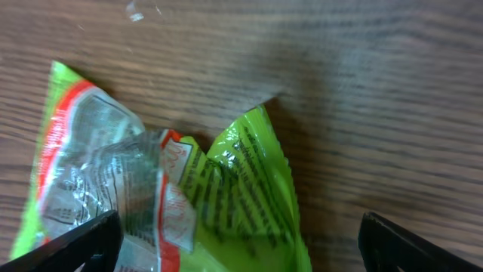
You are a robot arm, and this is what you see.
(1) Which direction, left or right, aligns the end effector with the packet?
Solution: left
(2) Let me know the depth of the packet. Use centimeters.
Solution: 9.1
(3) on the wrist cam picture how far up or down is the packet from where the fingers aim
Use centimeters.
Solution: up: 0.9
